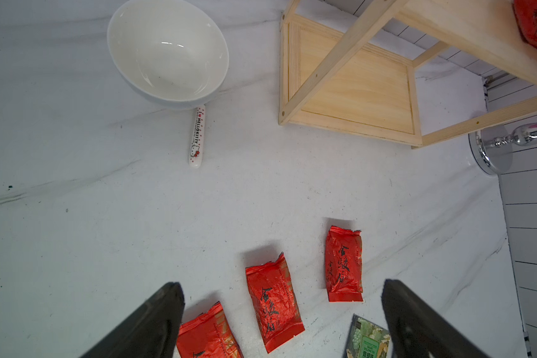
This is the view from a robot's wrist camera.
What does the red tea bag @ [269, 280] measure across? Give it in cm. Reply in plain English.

roughly 5.1 centimeters

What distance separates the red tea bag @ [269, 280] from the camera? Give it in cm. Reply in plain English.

Somewhere near 26.5 centimeters.

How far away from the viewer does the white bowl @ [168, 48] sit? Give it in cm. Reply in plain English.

I'd estimate 27.5 centimeters.

